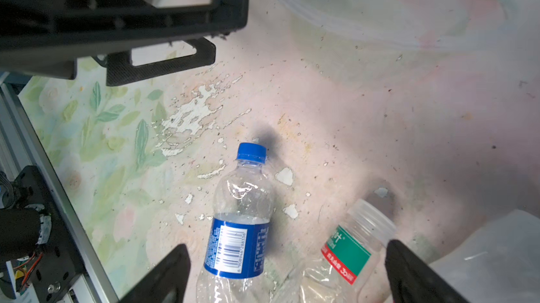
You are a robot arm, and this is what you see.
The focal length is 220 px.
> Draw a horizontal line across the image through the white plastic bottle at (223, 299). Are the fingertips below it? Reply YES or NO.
NO.
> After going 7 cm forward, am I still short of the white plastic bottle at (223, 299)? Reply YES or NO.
NO
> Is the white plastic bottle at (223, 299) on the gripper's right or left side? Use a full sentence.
Relative to the end effector, the white plastic bottle at (223, 299) falls on the left.
